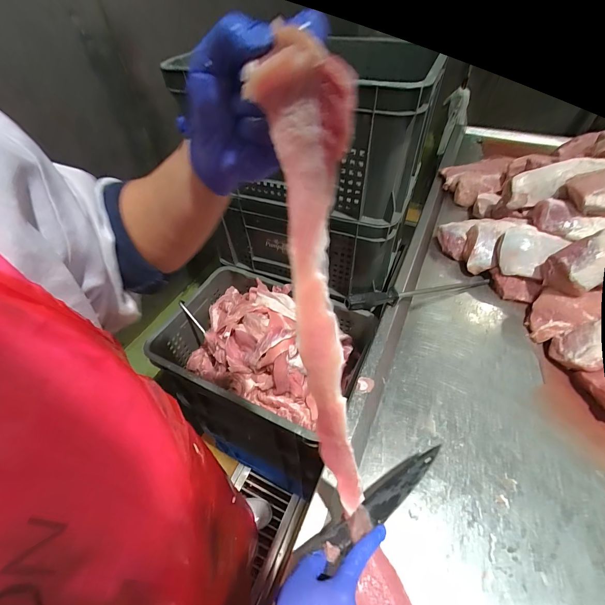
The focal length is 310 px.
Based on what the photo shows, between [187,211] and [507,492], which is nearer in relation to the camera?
[187,211]

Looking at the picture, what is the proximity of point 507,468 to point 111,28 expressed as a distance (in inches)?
44.56

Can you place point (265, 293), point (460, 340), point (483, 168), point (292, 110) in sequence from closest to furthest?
1. point (292, 110)
2. point (460, 340)
3. point (265, 293)
4. point (483, 168)

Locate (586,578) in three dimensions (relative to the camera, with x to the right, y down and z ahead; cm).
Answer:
(37.4, 36.4, 40.3)

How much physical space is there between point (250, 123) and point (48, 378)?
21.1 cm

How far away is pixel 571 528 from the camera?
44.0 cm

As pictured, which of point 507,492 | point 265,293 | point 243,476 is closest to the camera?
point 507,492

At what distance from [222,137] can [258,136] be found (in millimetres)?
41

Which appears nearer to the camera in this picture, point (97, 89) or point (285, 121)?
point (285, 121)

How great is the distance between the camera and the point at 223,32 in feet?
0.579

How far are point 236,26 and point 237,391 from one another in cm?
65.0

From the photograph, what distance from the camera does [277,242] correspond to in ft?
2.673

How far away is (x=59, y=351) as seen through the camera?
0.209m

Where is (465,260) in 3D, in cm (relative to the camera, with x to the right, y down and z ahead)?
(43.7, -11.3, 81.9)

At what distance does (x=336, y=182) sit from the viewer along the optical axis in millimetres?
215

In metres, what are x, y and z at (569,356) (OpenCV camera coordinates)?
(0.516, 0.105, 0.592)

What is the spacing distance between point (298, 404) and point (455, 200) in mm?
860

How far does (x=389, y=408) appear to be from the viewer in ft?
1.804

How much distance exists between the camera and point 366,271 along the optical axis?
30.05 inches

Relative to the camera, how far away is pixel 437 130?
7.337 feet

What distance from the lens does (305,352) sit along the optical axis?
10.96 inches

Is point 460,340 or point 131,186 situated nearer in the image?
point 131,186

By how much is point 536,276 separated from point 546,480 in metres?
0.439
